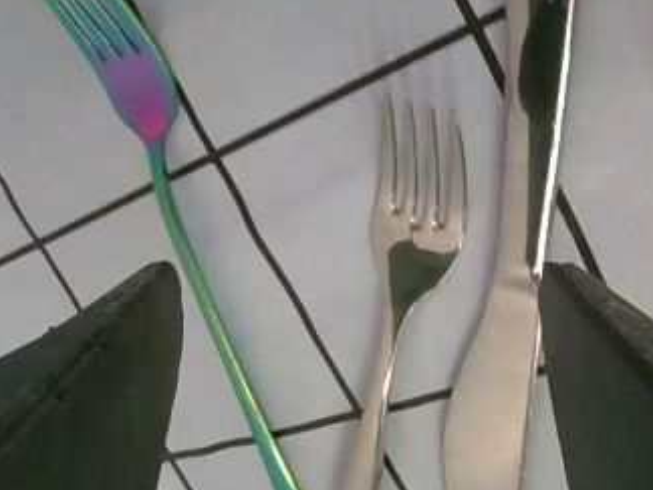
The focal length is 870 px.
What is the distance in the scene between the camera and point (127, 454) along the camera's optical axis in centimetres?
11.7

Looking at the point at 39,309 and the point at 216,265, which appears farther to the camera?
the point at 39,309

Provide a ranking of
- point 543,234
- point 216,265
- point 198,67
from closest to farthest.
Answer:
point 543,234 → point 198,67 → point 216,265

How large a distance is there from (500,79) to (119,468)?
4.57 inches

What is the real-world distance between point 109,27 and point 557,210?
0.401 ft

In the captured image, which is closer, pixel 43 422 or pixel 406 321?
pixel 43 422

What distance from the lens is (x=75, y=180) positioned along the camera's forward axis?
26.1cm

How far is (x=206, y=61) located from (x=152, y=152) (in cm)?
3.3

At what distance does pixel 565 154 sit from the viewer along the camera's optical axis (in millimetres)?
186

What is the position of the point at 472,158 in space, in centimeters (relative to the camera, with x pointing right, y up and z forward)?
(3.4, 2.0, 19.7)

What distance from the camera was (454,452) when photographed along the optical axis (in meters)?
0.238

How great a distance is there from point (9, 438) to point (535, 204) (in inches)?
5.49

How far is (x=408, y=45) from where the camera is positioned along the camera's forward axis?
19.2cm

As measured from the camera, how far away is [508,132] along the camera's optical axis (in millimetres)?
189

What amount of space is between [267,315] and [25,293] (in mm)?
96

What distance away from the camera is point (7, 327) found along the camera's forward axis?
1.013ft

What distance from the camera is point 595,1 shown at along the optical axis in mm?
169

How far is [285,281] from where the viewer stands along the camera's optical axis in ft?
0.788

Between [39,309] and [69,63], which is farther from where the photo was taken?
[39,309]

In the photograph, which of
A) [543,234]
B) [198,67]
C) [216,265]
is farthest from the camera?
[216,265]

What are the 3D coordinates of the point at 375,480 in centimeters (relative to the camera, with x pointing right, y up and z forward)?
(1.5, -6.8, 25.5)

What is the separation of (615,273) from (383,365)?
6.9 centimetres

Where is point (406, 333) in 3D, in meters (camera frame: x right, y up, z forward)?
(0.021, -0.023, 0.228)
